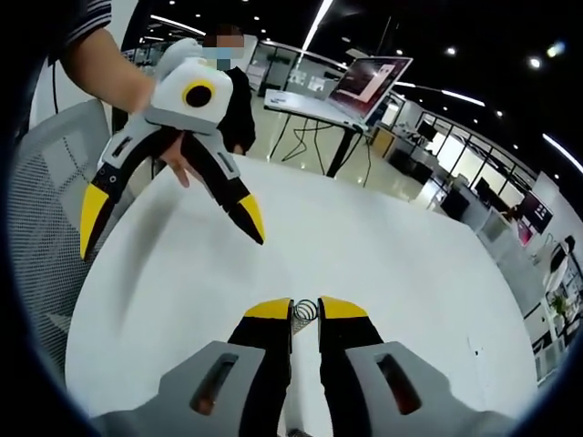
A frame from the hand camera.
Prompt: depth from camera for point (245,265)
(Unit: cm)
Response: 21.0

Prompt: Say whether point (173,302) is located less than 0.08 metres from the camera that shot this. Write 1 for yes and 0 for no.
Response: 0

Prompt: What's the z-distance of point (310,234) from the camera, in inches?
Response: 11.4

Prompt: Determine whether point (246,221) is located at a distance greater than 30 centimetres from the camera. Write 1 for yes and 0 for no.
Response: 0

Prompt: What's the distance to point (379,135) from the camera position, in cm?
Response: 435.8

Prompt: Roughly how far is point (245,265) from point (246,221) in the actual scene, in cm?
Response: 6.2

